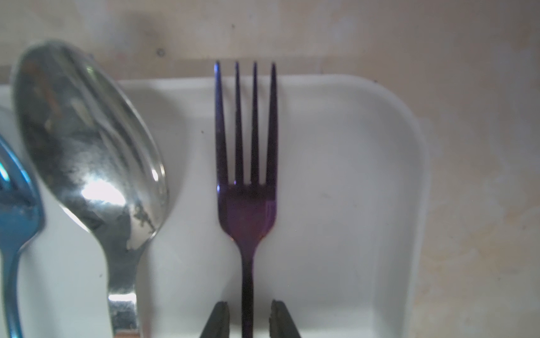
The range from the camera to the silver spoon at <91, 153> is 0.068 m.
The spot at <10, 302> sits 0.074 m from the camera.
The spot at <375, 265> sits 0.093 m from the camera.
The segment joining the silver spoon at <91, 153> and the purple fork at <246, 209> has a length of 0.057 m.
